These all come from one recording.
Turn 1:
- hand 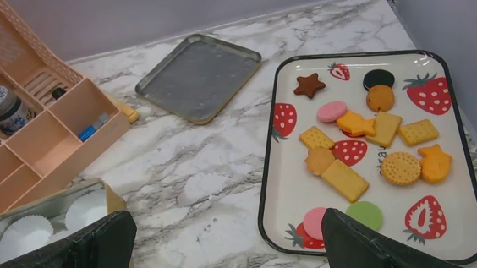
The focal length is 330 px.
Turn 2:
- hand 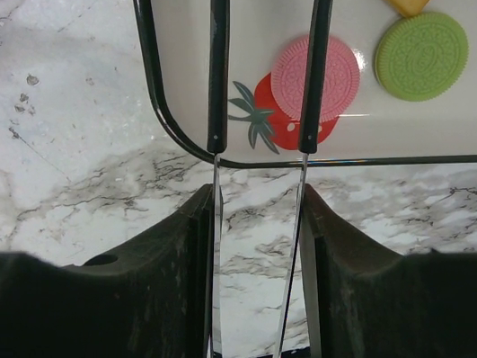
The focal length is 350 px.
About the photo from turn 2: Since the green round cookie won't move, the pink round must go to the right in the image to meet it.
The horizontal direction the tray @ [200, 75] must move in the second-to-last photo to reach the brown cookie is right.
